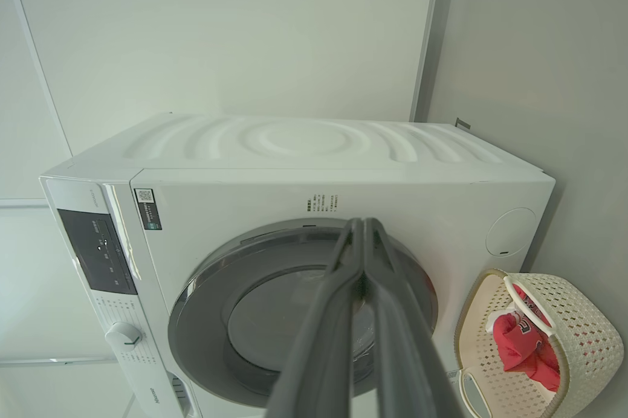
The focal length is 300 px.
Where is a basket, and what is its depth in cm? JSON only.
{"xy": [585, 340], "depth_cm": 39.7}
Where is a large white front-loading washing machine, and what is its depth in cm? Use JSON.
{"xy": [203, 205], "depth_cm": 41.5}
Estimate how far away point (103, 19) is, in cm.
73.8
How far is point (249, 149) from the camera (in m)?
0.494
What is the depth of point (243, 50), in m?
0.820
